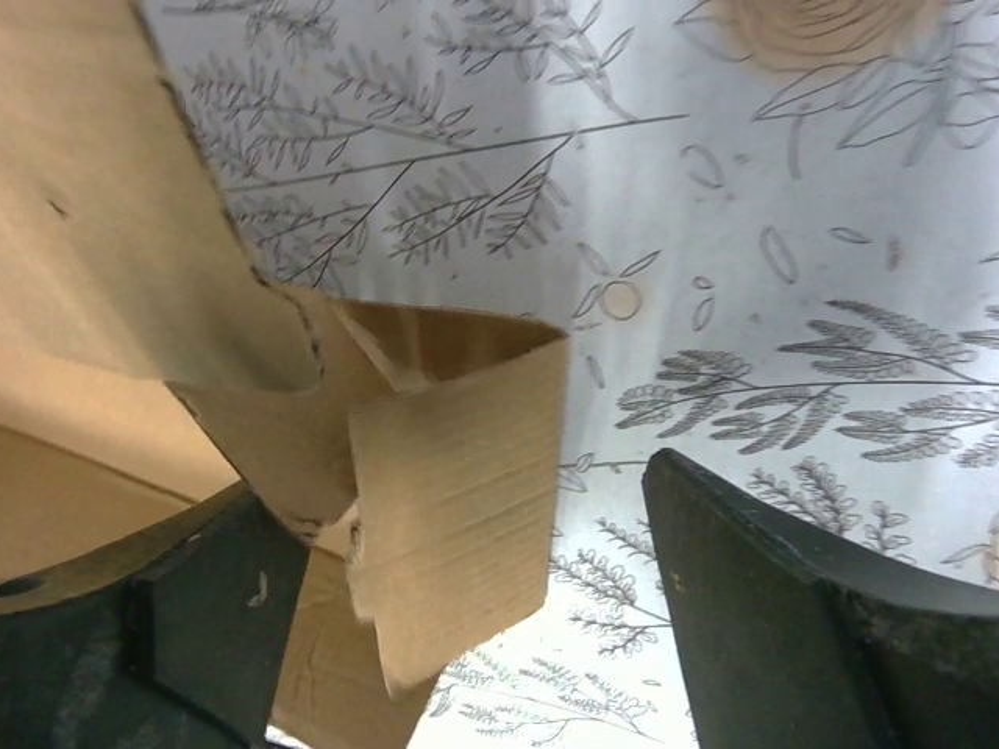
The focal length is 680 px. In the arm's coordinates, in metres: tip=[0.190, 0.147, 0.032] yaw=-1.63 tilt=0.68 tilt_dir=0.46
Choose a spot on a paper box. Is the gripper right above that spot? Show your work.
Paper box: pixel (11, 461)
Going straight down, the gripper lands at: (523, 421)
Gap right in the image ≈ -0.186 m
Gap up in the image ≈ -0.035 m
Image right, in the arm's axes = (cos(yaw), sin(yaw)) = (cos(-1.63), sin(-1.63)) = (-0.059, -0.998)
Image up, in the arm's axes = (-sin(yaw), cos(yaw)) = (0.998, -0.059)
Move = gap right * image right + gap up * image up = -0.186 * (-0.059, -0.998) + (-0.035) * (0.998, -0.059) = (-0.024, 0.188) m
New position = tip + move = (0.190, 0.147) + (-0.024, 0.188) = (0.166, 0.335) m
Length of the move = sqrt((-0.024)^2 + 0.188^2) = 0.190 m
Lined up (within 0.02 m)? 0.190 >= 0.02, so no
